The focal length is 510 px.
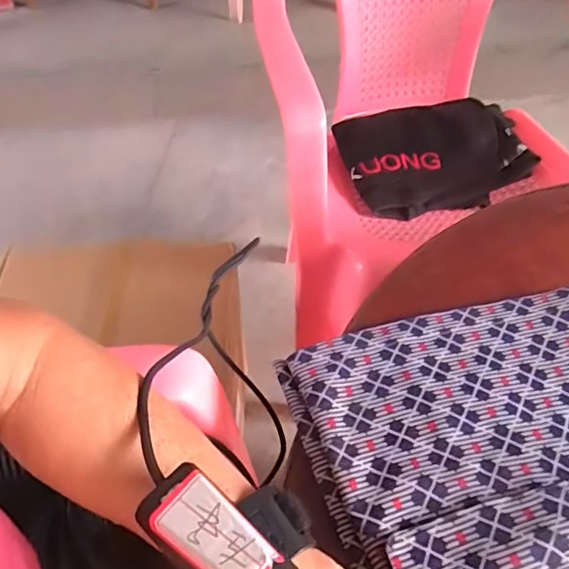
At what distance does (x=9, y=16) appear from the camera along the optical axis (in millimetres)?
1631

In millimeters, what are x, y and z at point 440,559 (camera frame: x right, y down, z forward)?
(91, 160, 298)

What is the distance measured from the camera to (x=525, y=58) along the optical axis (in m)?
1.543

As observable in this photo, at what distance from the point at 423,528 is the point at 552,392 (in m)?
0.149

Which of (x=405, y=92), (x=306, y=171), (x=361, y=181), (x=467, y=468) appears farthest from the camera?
(x=405, y=92)

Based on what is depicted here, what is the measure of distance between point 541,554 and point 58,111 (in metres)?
1.717

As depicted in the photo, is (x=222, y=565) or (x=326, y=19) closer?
(x=222, y=565)

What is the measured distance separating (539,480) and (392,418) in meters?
0.100

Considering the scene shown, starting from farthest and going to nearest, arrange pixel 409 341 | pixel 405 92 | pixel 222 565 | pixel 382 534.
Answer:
pixel 405 92 > pixel 409 341 > pixel 382 534 > pixel 222 565

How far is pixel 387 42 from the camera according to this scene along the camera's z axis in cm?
79.9

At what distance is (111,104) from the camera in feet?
5.508

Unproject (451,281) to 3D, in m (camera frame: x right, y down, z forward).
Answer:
(0.147, -0.003, 0.451)

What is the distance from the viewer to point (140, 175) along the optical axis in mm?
1297

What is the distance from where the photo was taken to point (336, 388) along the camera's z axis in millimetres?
371

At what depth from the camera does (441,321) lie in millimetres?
413

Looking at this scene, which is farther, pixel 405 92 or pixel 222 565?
pixel 405 92

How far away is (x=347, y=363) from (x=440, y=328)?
84 millimetres

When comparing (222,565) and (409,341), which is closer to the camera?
(222,565)

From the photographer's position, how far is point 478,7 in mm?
791

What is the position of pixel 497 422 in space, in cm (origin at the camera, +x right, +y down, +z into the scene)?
(15.0, 9.7, 36.3)

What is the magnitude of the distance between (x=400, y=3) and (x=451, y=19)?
89 mm

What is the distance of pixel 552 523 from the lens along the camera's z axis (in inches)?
12.10

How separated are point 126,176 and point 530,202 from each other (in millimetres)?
1029
